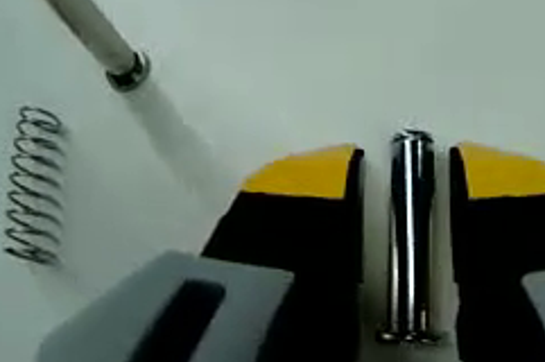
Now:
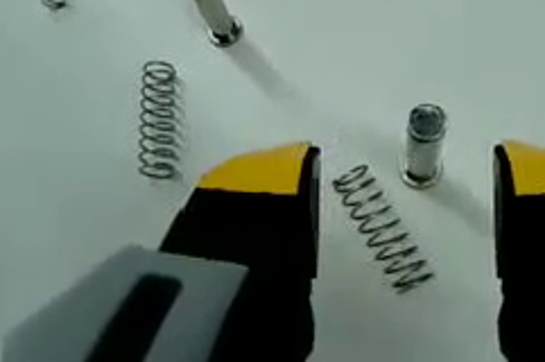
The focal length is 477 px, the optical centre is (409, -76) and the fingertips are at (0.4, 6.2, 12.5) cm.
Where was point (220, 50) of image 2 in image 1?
[117, 94]
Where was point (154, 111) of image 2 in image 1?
[29, 171]
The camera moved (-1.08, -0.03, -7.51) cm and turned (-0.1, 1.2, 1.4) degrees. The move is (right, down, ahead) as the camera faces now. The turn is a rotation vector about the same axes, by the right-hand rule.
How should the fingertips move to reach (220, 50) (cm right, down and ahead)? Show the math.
Same point in image 1: (117, 94)
Lens distortion: too large to triangulate
Depth ≈ 20.3 cm
Right of the camera ≈ -8.7 cm
Down from the camera ≈ 5.8 cm
Offset = (right, down, depth) − fingertips = (-8.7, 5.8, 20.3) − (0.4, 6.2, 12.5) = (-9.1, -0.4, 7.8) cm
Would closing now pinch that exact spot? no
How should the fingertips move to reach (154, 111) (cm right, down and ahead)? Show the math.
Same point in image 1: (29, 171)
Lens distortion: too large to triangulate
Depth ≈ 17.8 cm
Right of the camera ≈ -11.3 cm
Down from the camera ≈ 8.3 cm
Offset = (right, down, depth) − fingertips = (-11.3, 8.3, 17.8) − (0.4, 6.2, 12.5) = (-11.7, 2.1, 5.3) cm
Would closing now pinch that exact spot? no
